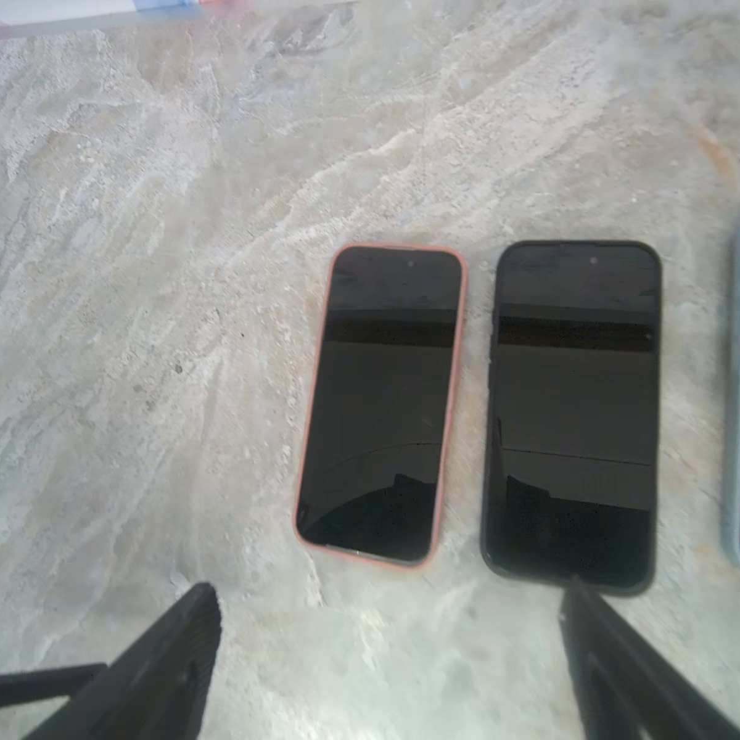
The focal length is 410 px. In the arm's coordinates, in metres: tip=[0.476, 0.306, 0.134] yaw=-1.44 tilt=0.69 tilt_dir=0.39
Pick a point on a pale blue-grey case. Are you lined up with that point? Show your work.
Pale blue-grey case: at (738, 384)
Going straight down, the gripper lands at: (433, 530)
Offset right in the picture ≈ 0.134 m
Offset up in the picture ≈ 0.059 m
Picture right, in the arm's axes = (cos(yaw), sin(yaw)) = (cos(-1.44), sin(-1.44)) = (0.130, -0.991)
Picture up, in the arm's axes = (-sin(yaw), cos(yaw)) = (0.991, 0.130)
Move = offset right · picture right + offset up · picture up = 0.134 · (0.130, -0.991) + 0.059 · (0.991, 0.130) = (0.076, -0.125) m
Target = tip + move = (0.476, 0.306) + (0.076, -0.125) = (0.552, 0.181) m
Length of the move = √(0.076² + (-0.125)²) = 0.146 m
Lined up (within 0.02 m)? 0.146 ≥ 0.02, so no
